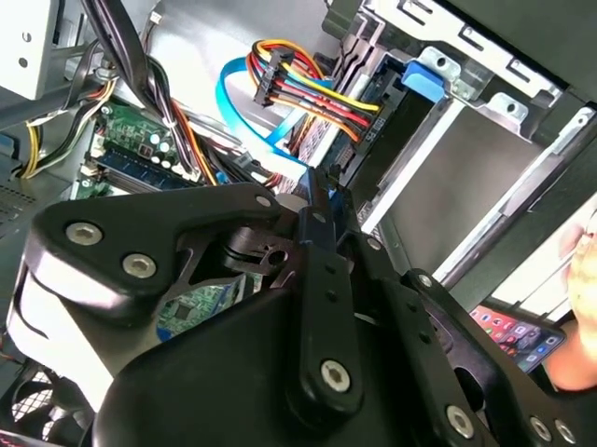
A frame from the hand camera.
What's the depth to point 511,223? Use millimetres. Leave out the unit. 160
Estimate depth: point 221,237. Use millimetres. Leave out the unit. 105
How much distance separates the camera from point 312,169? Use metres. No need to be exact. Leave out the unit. 0.15
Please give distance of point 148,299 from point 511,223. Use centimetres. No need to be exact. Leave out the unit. 15
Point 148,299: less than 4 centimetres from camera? No.
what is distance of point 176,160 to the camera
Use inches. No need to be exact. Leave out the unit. 12
